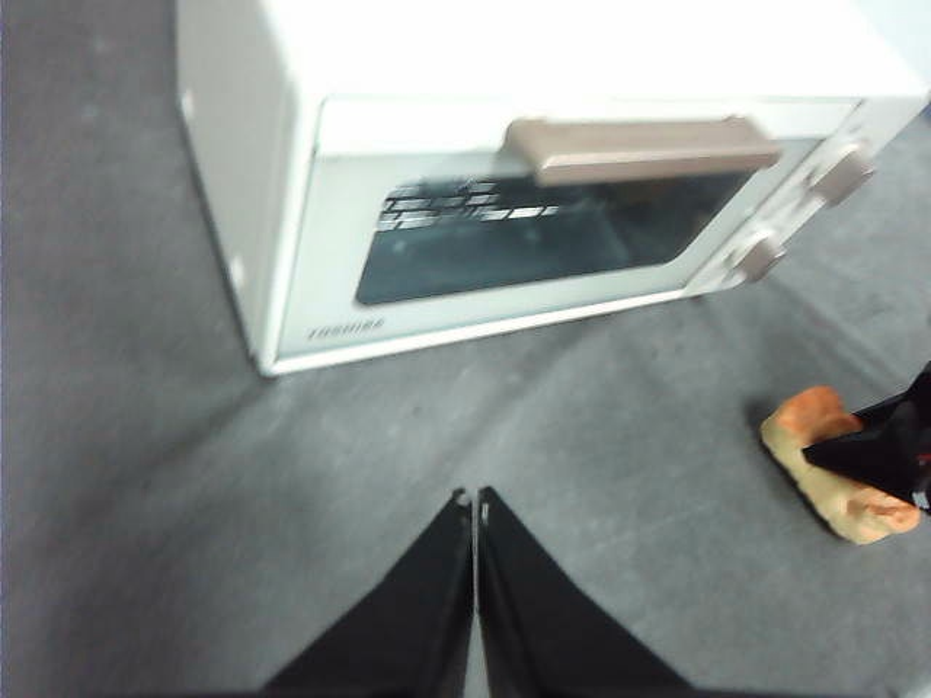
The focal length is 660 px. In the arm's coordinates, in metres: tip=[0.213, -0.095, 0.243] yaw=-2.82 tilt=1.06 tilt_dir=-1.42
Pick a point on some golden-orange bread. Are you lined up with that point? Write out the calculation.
Golden-orange bread: at (858, 509)
Spot straight below the gripper: below the picture
Gap right in the picture ≈ 0.298 m
Gap up in the picture ≈ 0.124 m
Picture right, in the arm's axes = (cos(yaw), sin(yaw)) = (cos(-2.82), sin(-2.82)) = (-0.949, -0.316)
Picture up, in the arm's axes = (-sin(yaw), cos(yaw)) = (0.316, -0.949)
Move = gap right × picture right + gap up × picture up = 0.298 × (-0.949, -0.316) + 0.124 × (0.316, -0.949) = (-0.244, -0.212) m
Goal = tip + move = (0.213, -0.095) + (-0.244, -0.212) = (-0.031, -0.307) m
Length of the move = √((-0.244)² + (-0.212)²) = 0.323 m
Lined up (within 0.02 m)? 0.323 ≥ 0.02, so no
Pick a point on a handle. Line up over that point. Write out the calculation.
Handle: at (568, 153)
Spot straight below the gripper: below the picture
Gap right in the picture ≈ 0.041 m
Gap up in the picture ≈ 0.155 m
Picture right, in the arm's axes = (cos(yaw), sin(yaw)) = (cos(-2.82), sin(-2.82)) = (-0.949, -0.316)
Picture up, in the arm's axes = (-sin(yaw), cos(yaw)) = (0.316, -0.949)
Move = gap right × picture right + gap up × picture up = 0.041 × (-0.949, -0.316) + 0.155 × (0.316, -0.949) = (0.010, -0.160) m
Goal = tip + move = (0.213, -0.095) + (0.010, -0.160) = (0.223, -0.255) m
Length of the move = √(0.010² + (-0.160)²) = 0.160 m
Lined up already (within 0.02 m)? 0.160 ≥ 0.02, so no
